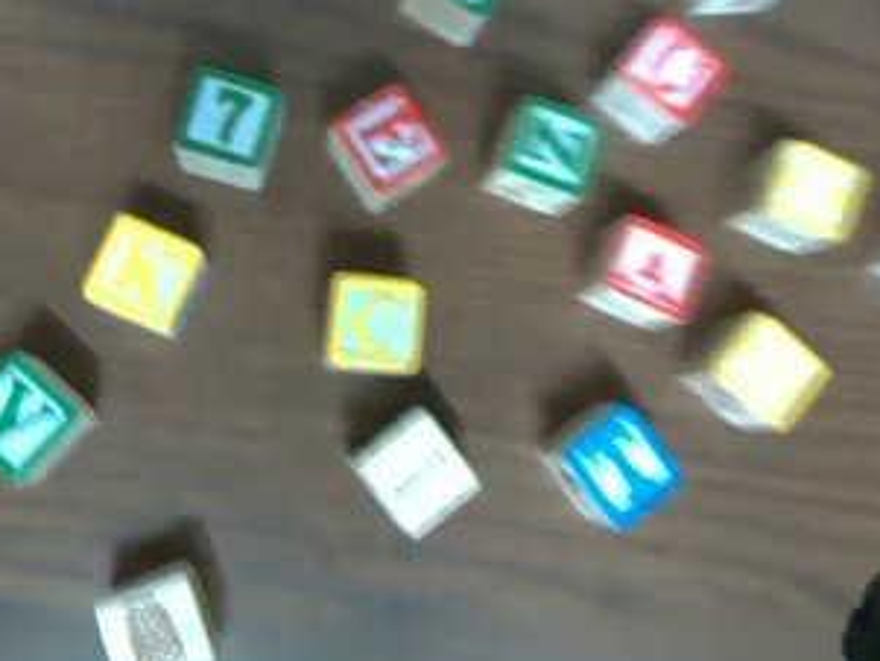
- If I tell you to grab whichever is farther left in the image, which do you take, the yellow block at column 378, row 305 or the green-framed block at column 27, row 419?
- The green-framed block
- If you removed whichever of the yellow block at column 378, row 305 or the green-framed block at column 27, row 419 is further right in the image, which would remain?
- The green-framed block
